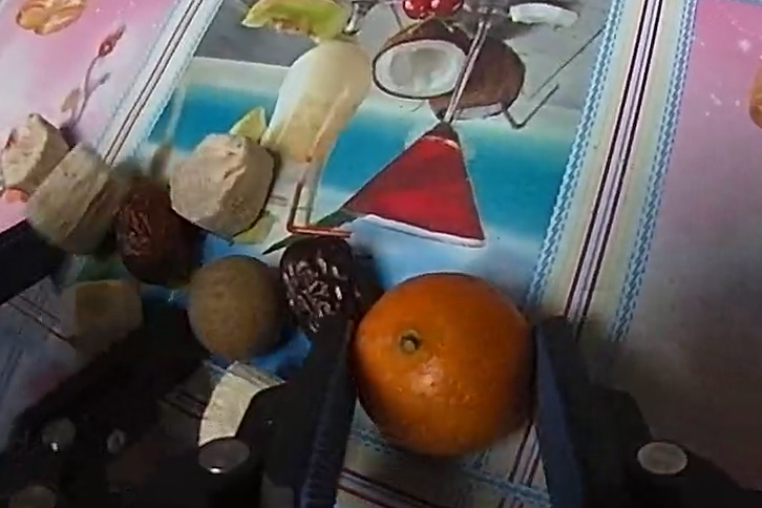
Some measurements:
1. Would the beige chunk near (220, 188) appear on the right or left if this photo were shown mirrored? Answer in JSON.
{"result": "right"}
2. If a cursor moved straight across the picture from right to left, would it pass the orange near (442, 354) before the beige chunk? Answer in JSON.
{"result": "yes"}
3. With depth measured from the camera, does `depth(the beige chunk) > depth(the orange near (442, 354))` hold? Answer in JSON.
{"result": "yes"}
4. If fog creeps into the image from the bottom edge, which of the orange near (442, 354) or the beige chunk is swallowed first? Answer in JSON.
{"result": "the orange"}
